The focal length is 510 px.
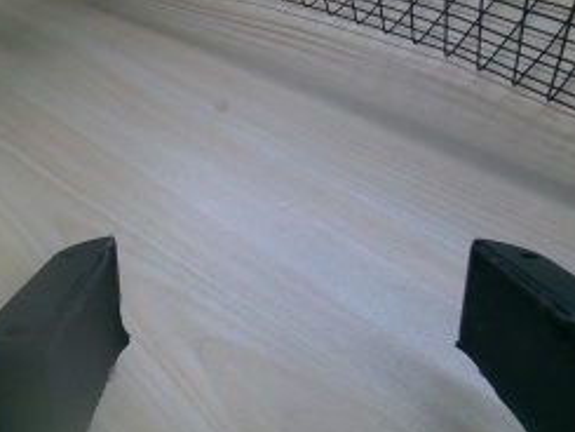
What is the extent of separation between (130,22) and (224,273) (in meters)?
0.16

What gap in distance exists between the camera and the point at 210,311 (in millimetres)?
167

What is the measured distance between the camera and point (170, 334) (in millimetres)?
166

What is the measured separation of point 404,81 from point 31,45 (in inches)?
8.05

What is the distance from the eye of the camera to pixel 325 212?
0.575ft

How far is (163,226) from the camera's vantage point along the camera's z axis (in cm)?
18.9

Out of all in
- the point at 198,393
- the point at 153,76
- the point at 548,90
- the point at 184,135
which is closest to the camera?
the point at 198,393

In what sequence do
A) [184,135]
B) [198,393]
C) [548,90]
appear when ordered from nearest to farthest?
[198,393] < [548,90] < [184,135]

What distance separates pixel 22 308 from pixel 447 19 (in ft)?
0.59

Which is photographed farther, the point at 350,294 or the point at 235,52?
the point at 235,52

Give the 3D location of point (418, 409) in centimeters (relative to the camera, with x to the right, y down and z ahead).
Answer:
(3.5, 5.2, 13.8)

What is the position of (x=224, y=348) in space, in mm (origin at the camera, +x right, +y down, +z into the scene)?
(-20, 42, 159)

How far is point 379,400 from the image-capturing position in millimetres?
142

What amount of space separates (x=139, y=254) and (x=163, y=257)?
10 millimetres

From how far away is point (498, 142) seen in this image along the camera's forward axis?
17.3 cm

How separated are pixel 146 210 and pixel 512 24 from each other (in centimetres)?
15.3

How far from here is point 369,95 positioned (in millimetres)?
196

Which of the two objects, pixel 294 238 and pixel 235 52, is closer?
pixel 294 238

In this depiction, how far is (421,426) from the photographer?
0.14 m

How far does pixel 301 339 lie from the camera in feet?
0.51

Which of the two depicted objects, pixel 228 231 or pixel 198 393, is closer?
pixel 198 393

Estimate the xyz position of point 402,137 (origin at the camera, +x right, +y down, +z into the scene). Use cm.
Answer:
(4.0, -2.7, 18.3)

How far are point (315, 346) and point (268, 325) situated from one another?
17mm
